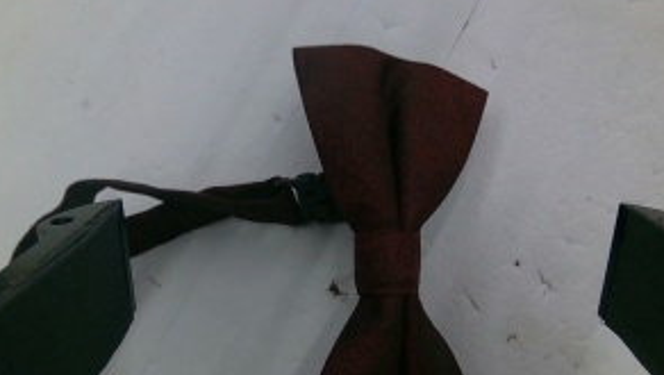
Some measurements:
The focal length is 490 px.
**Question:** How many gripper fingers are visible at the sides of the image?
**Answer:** Two fingers

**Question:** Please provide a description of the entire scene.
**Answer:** A dark red fabric accessory with a pinched middle lies on a whitish surface marked with small dark specks and lines. A dark strap with a black fastener extends from it towards the left. Dark gripper fingers are visible at the left and right edges of the image.

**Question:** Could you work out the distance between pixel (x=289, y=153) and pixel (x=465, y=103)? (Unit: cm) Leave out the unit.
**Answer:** 5.4

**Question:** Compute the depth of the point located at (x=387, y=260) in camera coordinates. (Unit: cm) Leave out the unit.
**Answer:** 11.6

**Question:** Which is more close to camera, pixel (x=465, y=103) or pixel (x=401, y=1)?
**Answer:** pixel (x=465, y=103)

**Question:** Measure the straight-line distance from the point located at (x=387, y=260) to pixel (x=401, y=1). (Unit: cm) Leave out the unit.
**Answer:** 9.4

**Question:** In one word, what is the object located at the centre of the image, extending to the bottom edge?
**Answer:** Bowtie

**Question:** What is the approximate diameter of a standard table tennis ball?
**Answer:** A standard table tennis ball is approximately 40 millimetres in diameter.

